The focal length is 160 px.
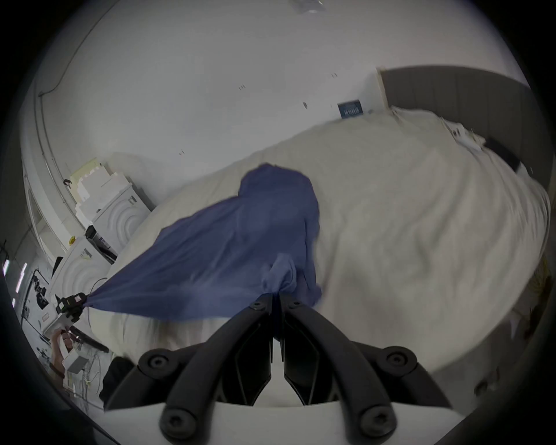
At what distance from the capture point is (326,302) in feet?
0.662

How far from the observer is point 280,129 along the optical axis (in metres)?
1.032

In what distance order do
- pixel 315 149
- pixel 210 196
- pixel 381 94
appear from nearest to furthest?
pixel 315 149 → pixel 210 196 → pixel 381 94

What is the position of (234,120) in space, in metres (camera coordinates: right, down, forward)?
(-0.305, -0.712, 0.975)

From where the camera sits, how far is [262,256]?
0.924ft

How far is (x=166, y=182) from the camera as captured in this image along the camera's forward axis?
123.2 centimetres

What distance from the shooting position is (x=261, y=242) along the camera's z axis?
0.307 metres

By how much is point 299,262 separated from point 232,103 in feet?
3.738

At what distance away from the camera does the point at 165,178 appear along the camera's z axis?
120.9 cm

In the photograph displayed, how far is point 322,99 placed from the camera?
892 millimetres

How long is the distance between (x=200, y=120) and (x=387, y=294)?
1.335 metres

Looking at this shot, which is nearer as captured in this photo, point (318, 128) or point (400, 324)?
point (400, 324)

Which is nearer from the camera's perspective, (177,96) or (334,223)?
(334,223)

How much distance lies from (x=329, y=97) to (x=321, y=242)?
3.651 feet

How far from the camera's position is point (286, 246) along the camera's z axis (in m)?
0.279

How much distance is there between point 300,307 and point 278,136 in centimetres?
117.7

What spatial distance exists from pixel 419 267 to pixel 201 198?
795 mm

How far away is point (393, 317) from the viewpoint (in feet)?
0.480

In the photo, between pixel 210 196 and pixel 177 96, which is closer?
pixel 210 196

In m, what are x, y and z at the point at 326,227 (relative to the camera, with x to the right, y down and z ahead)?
(0.090, 0.009, 0.299)

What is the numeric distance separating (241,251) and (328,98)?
45.32 inches

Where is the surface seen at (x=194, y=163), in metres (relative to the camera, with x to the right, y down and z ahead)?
(-0.666, -0.474, 1.149)

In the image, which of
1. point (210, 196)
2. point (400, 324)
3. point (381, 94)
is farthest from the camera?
point (381, 94)
